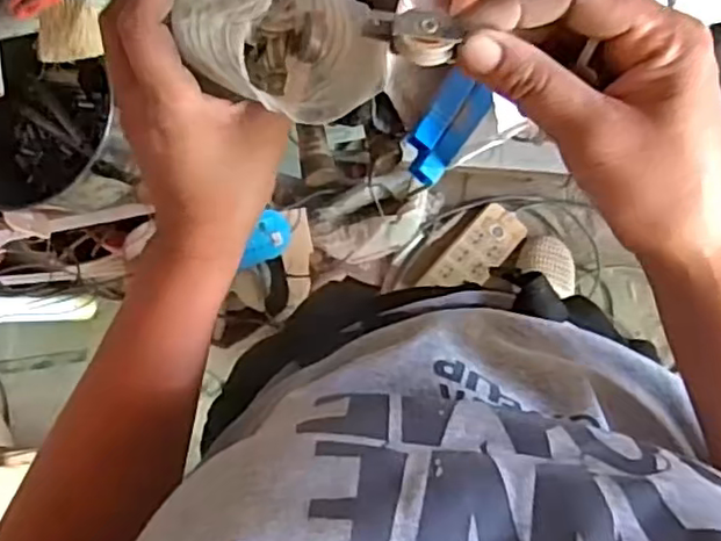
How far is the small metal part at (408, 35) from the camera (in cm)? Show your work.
Opposite edges: (371, 12), (455, 54)
Actual size ~ 3.6 cm
Size in the image = sqrt((455 - 371)**2 + (54 - 12)**2) = 94 px
Focal length ~ 740 px
Depth = focal length * actual size / size in the image = 740 * 3.6 / 94 = 28.3 cm
